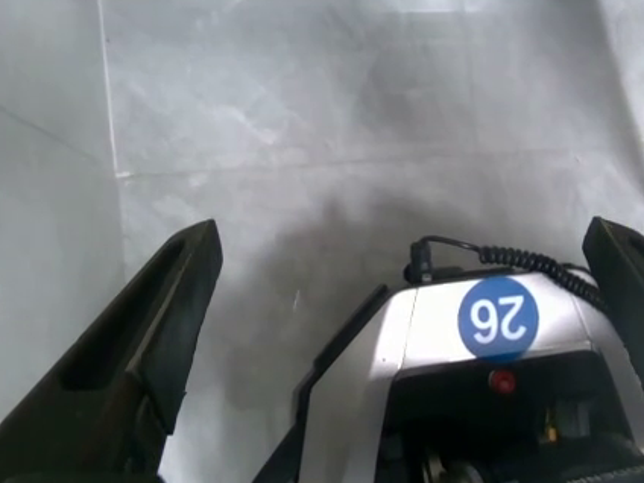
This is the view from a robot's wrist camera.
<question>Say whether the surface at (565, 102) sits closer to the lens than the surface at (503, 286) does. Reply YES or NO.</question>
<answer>NO</answer>
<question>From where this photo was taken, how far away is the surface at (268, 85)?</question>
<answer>The camera is 30.0 inches from the surface at (268, 85).</answer>
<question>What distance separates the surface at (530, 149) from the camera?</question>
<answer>The depth is 31.3 inches.</answer>
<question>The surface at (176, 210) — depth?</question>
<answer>29.6 inches.</answer>
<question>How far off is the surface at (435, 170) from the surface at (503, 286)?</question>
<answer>Around 11.6 inches.</answer>
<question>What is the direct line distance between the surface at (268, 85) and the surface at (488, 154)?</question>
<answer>It comes to 14.3 inches.</answer>
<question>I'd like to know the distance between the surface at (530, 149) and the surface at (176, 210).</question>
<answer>My estimate is 22.4 inches.</answer>
